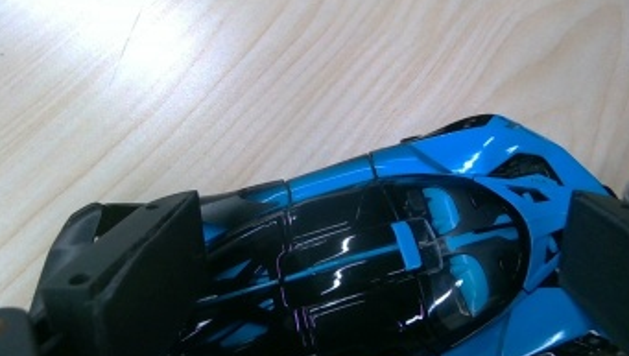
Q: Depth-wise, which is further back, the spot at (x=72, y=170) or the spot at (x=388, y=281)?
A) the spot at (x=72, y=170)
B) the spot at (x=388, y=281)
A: A) the spot at (x=72, y=170)
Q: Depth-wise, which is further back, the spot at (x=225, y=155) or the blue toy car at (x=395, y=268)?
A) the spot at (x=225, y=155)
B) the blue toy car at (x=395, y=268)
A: A) the spot at (x=225, y=155)
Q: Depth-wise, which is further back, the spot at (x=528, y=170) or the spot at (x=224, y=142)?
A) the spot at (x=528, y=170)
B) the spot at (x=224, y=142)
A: B) the spot at (x=224, y=142)
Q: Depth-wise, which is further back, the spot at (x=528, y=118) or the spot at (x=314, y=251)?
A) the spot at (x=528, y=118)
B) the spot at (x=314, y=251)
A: A) the spot at (x=528, y=118)
